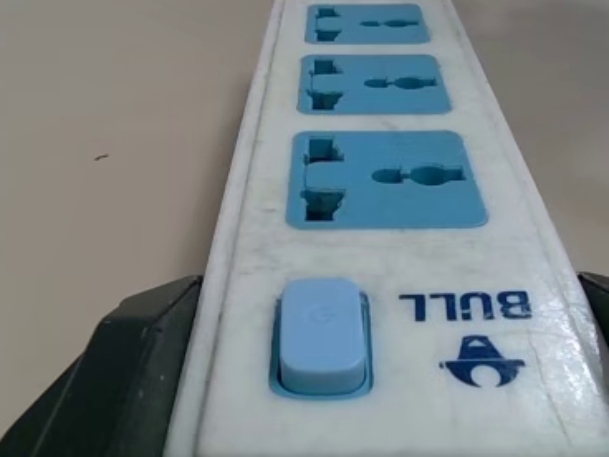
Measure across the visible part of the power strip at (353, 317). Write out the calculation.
Real span ≈ 5.3 cm
Opposite edges: (197, 317), (591, 317)
Apparent span = 591 - 197 = 394 px
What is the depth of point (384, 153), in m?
0.124
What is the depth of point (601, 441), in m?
0.072
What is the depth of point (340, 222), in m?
0.105
